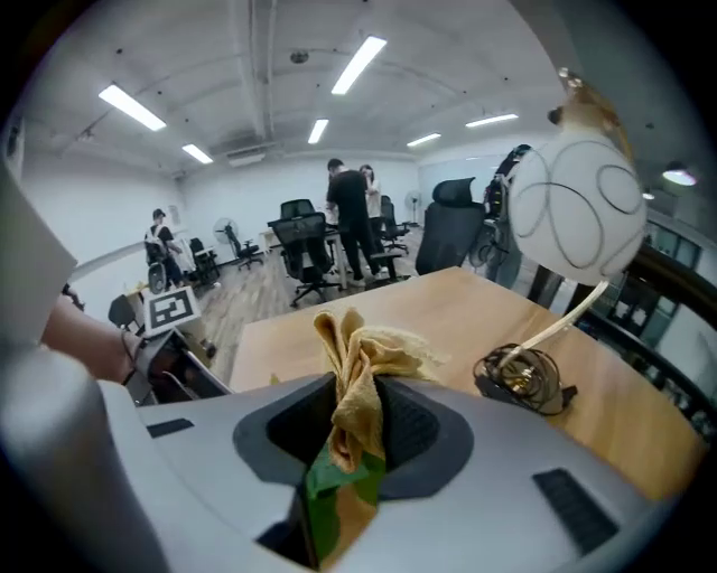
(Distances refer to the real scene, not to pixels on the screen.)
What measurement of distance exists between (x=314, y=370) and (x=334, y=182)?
5.884 ft

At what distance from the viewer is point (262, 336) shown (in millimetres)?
393

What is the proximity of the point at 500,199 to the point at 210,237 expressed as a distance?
6.292m

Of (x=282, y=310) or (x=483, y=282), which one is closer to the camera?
(x=483, y=282)

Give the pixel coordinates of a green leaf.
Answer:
[331, 480]

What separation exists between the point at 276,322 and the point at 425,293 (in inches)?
17.31

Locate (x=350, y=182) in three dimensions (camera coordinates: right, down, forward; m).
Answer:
(-0.082, -1.109, 1.561)

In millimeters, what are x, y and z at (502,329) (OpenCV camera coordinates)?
(330, 88, 314)

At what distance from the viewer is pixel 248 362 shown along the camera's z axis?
0.318 meters

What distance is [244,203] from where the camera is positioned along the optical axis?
13.023ft

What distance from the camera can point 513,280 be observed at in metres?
1.269

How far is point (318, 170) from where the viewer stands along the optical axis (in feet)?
13.766

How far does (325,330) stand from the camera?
4.32 inches

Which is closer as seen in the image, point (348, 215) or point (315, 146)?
point (348, 215)

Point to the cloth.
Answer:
(362, 368)

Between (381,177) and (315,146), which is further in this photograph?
(381,177)

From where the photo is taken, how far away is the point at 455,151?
361.1 cm

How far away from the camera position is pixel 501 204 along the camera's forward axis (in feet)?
3.472

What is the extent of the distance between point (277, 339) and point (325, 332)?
335 millimetres
